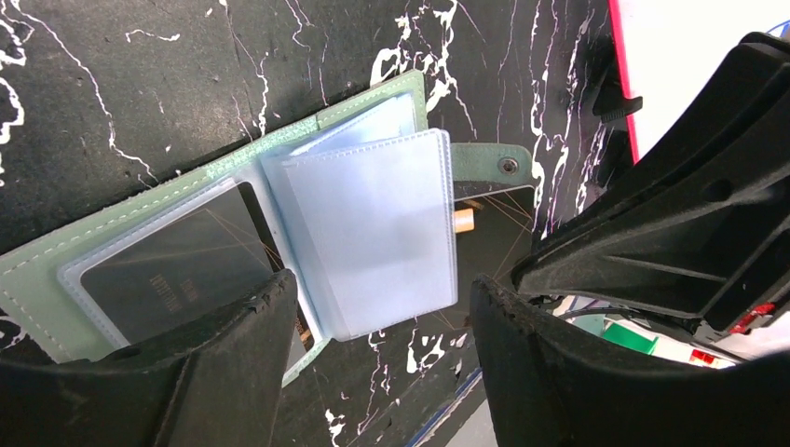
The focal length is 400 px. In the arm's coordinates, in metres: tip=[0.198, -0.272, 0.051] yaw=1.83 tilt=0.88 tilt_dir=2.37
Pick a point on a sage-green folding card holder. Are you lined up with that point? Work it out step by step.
Sage-green folding card holder: at (36, 302)
Spot straight below the gripper: (364, 266)
Offset right in the image ≈ -0.092 m
Offset up in the image ≈ 0.018 m (measured in the arm's xy plane; from this camera angle, the point appears below the landing spot)
Image right, in the arm's axes = (cos(yaw), sin(yaw)) = (cos(1.83), sin(1.83)) = (-0.256, 0.967)
Image up, in the arm's axes = (-sin(yaw), cos(yaw)) = (-0.967, -0.256)
Move = offset right × image right + offset up × image up = -0.092 × (-0.256, 0.967) + 0.018 × (-0.967, -0.256) = (0.006, -0.094) m
Goal = tip + move = (0.198, -0.272) + (0.006, -0.094) = (0.204, -0.366) m
Distance to move = √(0.006² + (-0.094)²) = 0.094 m
Lined up (within 0.02 m)? 0.094 ≥ 0.02, so no
